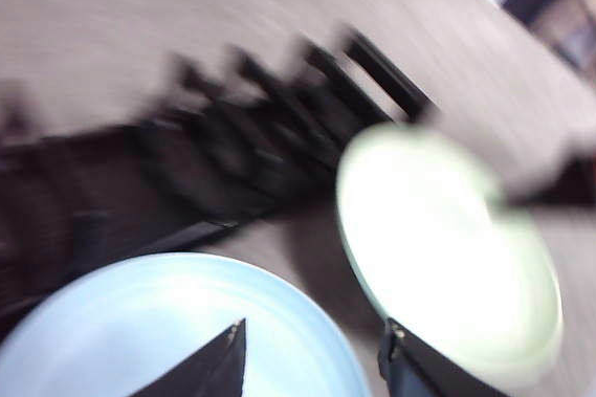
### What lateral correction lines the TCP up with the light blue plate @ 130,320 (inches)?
4.4 inches left, roughly.

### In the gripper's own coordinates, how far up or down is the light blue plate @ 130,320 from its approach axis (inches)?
It's 2.9 inches down.

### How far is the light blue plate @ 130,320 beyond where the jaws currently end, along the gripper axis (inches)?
Something like 5.4 inches.

